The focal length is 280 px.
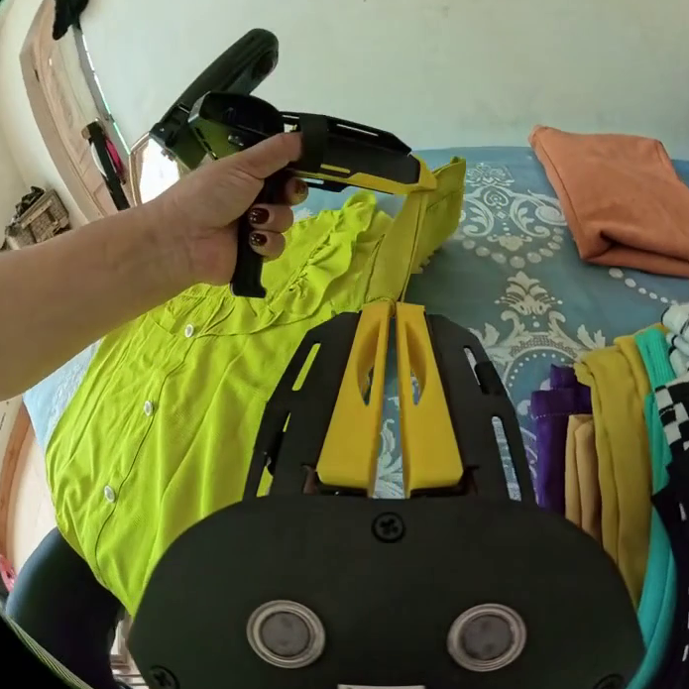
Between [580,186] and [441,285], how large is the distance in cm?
27.8

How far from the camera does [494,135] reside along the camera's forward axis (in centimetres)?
53.2

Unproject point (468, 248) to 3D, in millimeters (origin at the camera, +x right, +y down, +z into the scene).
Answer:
(174, -136, 353)

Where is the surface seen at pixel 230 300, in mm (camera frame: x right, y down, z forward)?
(-190, -68, 443)

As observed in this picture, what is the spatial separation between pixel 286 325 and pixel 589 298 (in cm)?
38.7

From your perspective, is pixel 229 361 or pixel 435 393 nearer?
pixel 435 393

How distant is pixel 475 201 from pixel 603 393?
0.40 m

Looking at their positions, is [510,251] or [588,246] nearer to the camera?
[588,246]

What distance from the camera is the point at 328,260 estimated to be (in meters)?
0.41

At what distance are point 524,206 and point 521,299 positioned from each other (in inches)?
9.09

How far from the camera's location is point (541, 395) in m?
0.20

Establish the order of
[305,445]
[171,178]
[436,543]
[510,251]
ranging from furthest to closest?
[171,178], [510,251], [305,445], [436,543]

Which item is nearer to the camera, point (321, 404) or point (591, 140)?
point (321, 404)

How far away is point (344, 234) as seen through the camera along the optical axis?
16.30 inches

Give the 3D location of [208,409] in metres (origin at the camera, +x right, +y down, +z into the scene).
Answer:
(-0.171, 0.083, 0.329)

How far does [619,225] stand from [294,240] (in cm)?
51.3

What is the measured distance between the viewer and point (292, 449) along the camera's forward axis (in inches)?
2.77

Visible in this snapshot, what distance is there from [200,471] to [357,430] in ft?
0.97

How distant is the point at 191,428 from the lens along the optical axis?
322mm

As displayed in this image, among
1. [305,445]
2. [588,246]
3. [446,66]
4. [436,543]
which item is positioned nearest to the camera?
[436,543]

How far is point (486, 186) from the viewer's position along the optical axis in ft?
1.44

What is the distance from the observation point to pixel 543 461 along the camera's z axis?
0.560 ft

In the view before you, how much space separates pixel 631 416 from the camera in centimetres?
11.9
